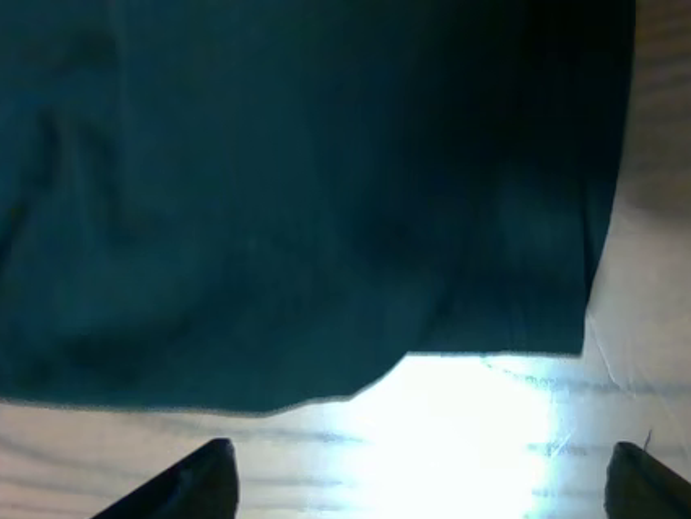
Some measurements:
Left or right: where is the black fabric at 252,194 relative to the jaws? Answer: left
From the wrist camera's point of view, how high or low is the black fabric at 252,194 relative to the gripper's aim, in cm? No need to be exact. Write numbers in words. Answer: up three centimetres
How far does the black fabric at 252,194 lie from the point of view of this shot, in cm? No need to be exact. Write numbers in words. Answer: eighteen centimetres
